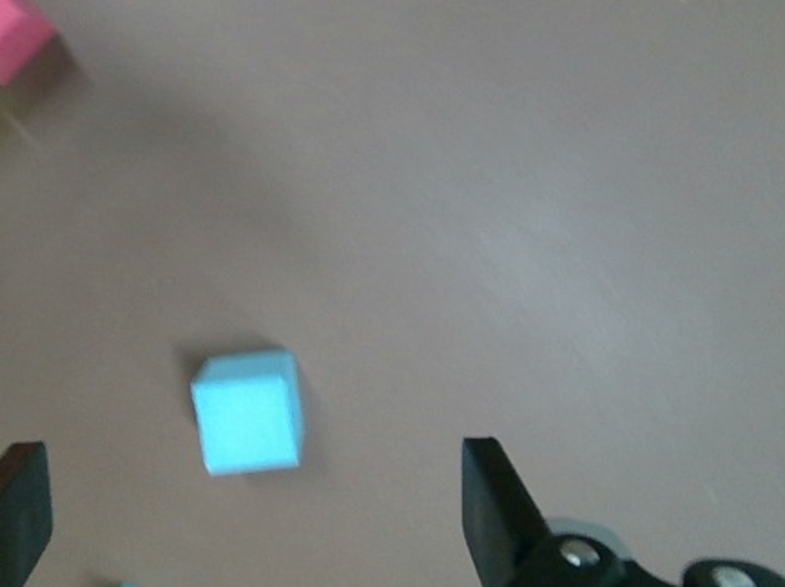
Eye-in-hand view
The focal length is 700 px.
| distance from fingertips to the digit (millimetres) | 55 |
| left or right from the jaws to the light-blue cube | left |
| forward reach from the fingertips to the light-blue cube (millimetres) | 281 |
